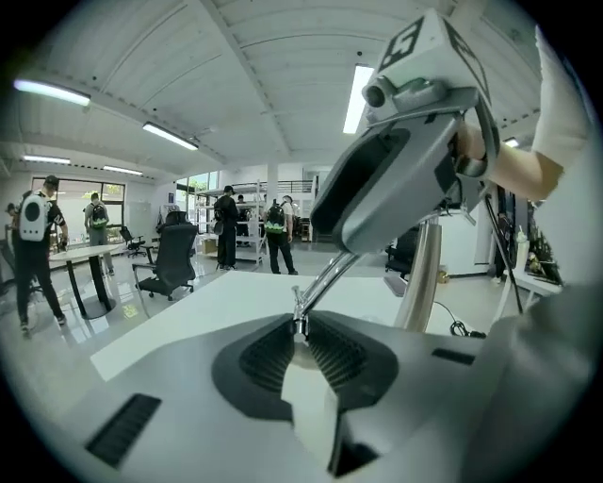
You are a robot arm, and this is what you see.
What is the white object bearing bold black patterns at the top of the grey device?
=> It appears to be a block printed with black marker patterns.
Relative to the camera, is the spot at pixel (377, 283) farther off than the chair at (172, 264)?
=> no
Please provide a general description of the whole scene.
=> The photograph shows a bright indoor workspace with a sloping white ceiling, strip lights, tables, shelving and office chairs. Several people stand in the background, some wearing backpacks. In the foreground, a grey hand-held device is positioned over a white surface.
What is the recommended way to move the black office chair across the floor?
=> Roll it gently by its backrest.
How far does the spot at pixel (377, 283) sit from the chair at (172, 264)?
=> 1.57 meters
Out of the spot at pixel (186, 288) and the spot at pixel (405, 256), which one is the farther away?
=> the spot at pixel (405, 256)
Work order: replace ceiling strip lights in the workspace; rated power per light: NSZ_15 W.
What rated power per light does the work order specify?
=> NSZ_15 W
Please report the distance between the lens and the spot at pixel (241, 141).
=> 2.65 meters
